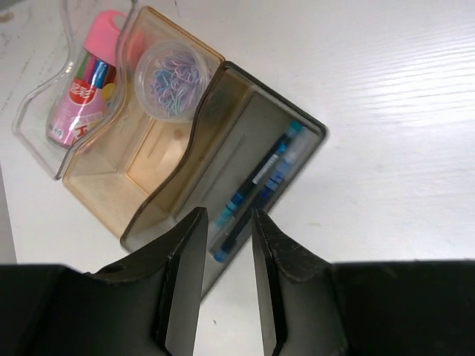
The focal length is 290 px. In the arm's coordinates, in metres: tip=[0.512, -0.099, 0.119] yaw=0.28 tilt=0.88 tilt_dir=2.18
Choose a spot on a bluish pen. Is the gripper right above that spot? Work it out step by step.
Bluish pen: pixel (275, 177)
Where the gripper would land: (276, 193)
Offset right in the picture ≈ 0.000 m
Offset up in the picture ≈ 0.014 m
Picture right, in the arm's axes = (cos(yaw), sin(yaw)) = (cos(0.28), sin(0.28)) = (0.961, 0.276)
Picture up, in the arm's axes = (-sin(yaw), cos(yaw)) = (-0.276, 0.961)
Move = offset right · picture right + offset up · picture up = 0.000 · (0.961, 0.276) + 0.014 · (-0.276, 0.961) = (-0.004, 0.013) m
New position = tip + move = (0.512, -0.099) + (-0.004, 0.013) = (0.508, -0.086) m
Distance to move = √((-0.004)² + 0.013²) = 0.014 m
Lined up (within 0.02 m)? 0.014 < 0.02, so yes
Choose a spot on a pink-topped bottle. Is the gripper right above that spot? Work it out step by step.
Pink-topped bottle: pixel (82, 96)
Where the gripper would land: (276, 193)
Offset right in the picture ≈ -0.168 m
Offset up in the picture ≈ 0.086 m
Picture right, in the arm's axes = (cos(yaw), sin(yaw)) = (cos(0.28), sin(0.28)) = (0.961, 0.276)
Picture up, in the arm's axes = (-sin(yaw), cos(yaw)) = (-0.276, 0.961)
Move = offset right · picture right + offset up · picture up = -0.168 · (0.961, 0.276) + 0.086 · (-0.276, 0.961) = (-0.185, 0.036) m
New position = tip + move = (0.512, -0.099) + (-0.185, 0.036) = (0.327, -0.063) m
Distance to move = √((-0.185)² + 0.036²) = 0.188 m
Lined up (within 0.02 m)? 0.188 ≥ 0.02, so no
